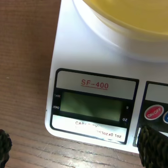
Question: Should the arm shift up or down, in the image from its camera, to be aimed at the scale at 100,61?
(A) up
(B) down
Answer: (A) up

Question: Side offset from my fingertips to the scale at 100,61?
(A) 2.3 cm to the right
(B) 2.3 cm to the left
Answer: (A) 2.3 cm to the right

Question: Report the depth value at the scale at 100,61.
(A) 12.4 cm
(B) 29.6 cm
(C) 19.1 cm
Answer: (A) 12.4 cm

